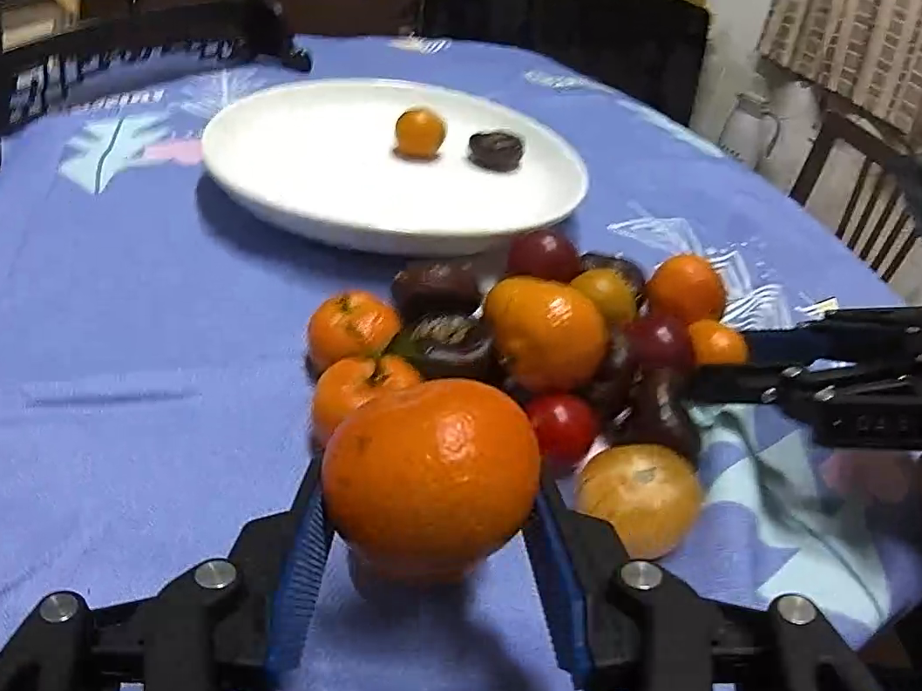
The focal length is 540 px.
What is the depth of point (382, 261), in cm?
28.4
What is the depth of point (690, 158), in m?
0.498
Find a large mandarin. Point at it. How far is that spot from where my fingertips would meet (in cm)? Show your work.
Where the fingertips would meet: pixel (426, 482), depth ≈ 13.1 cm
Large mandarin: pixel (429, 456), depth ≈ 9.3 cm
Forward = object depth − fingertip depth = 9.3 − 13.1 = -3.8 cm
Right of the fingertips ≈ 0.1 cm
Down from the fingertips ≈ -1.5 cm
Distance = √(forward² + right² + down²) = √((-3.8)² + 0.1² + (-1.5)²) = 4.1 cm
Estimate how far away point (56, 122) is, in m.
0.402
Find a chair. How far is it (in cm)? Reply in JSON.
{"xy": [861, 203], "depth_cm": 66.8}
